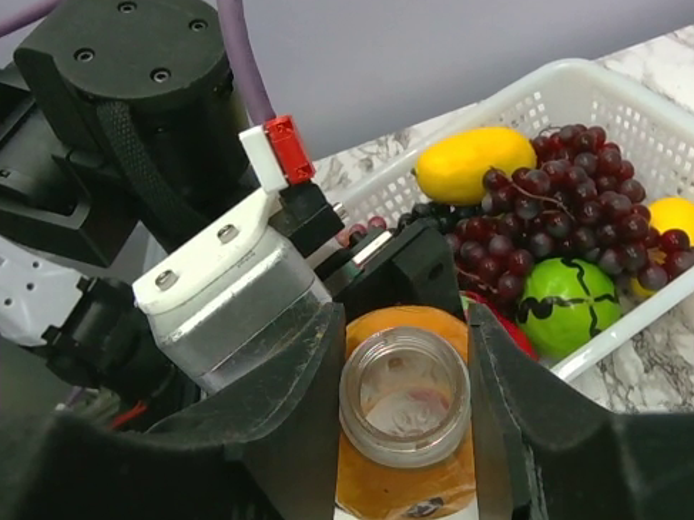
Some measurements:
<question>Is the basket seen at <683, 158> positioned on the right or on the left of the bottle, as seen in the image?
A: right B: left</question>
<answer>A</answer>
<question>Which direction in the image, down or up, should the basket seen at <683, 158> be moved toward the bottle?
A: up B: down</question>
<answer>B</answer>
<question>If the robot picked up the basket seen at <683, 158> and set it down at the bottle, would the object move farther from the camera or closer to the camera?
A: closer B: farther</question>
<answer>A</answer>
